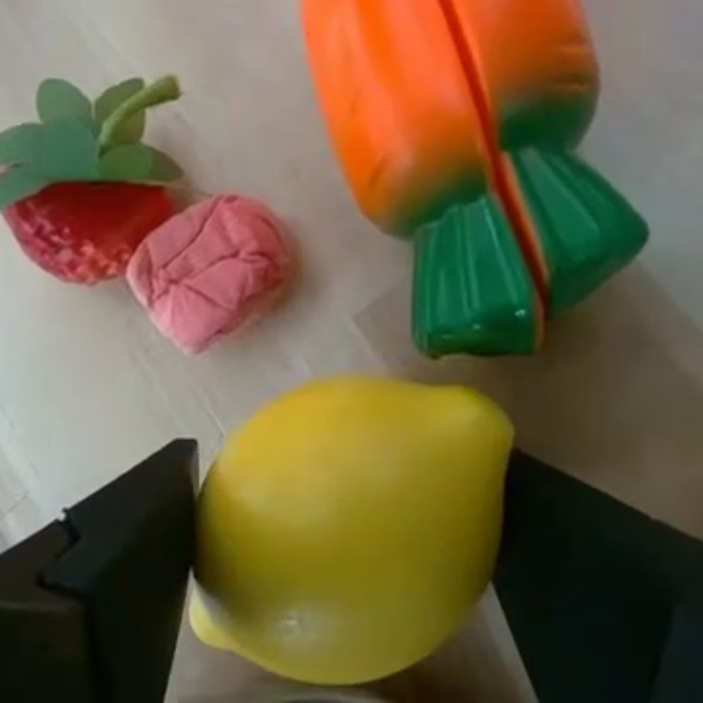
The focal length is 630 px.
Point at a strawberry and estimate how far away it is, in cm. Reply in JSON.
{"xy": [81, 206], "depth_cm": 12.4}
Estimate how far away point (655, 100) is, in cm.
12.4
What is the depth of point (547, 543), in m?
0.080
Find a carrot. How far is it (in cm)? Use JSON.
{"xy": [467, 135], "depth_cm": 8.8}
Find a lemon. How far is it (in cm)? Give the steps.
Pixel: (344, 528)
Opposite edges: (197, 511), (497, 548)
Span in the image = √((497 - 197)² + (548 - 511)²) = 302 px
Actual span ≈ 4.5 cm
Depth = focal length · actual span / span in the image = 630 · 4.5 / 302 = 9.4 cm
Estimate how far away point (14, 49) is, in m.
0.180
